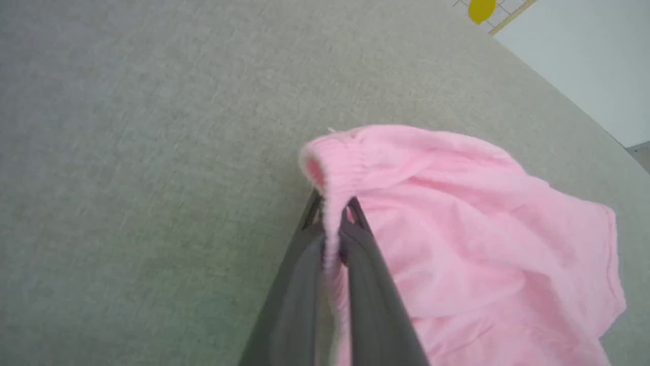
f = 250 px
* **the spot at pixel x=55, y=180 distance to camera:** 103 millimetres.
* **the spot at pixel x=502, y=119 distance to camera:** 235 millimetres.
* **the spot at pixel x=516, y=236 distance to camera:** 183 millimetres.
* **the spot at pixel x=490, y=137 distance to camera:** 217 millimetres.
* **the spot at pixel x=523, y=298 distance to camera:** 172 millimetres.
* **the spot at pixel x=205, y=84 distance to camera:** 137 millimetres.
